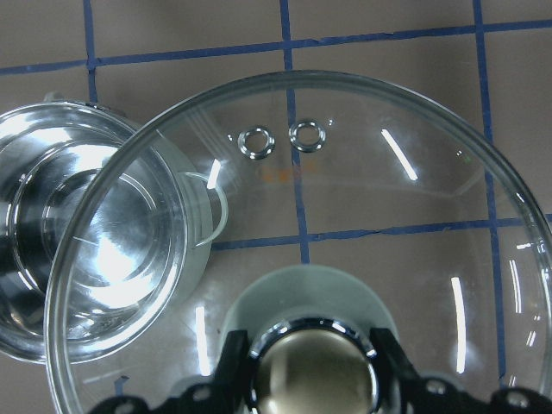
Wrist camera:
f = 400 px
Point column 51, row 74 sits 49.2 cm from the camera.
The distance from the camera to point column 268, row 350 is 12.7 cm.
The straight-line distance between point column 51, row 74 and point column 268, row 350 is 50.3 cm.
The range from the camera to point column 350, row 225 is 49.2 cm.
